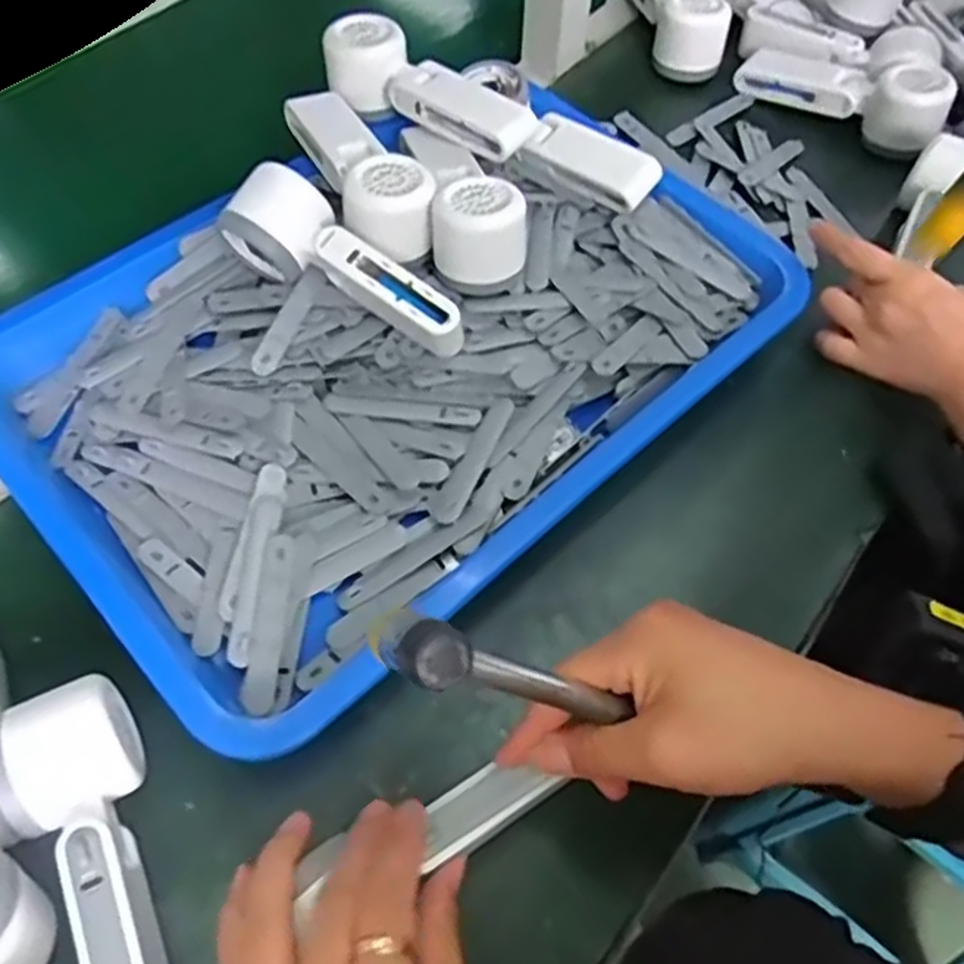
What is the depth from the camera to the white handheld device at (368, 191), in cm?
54.1
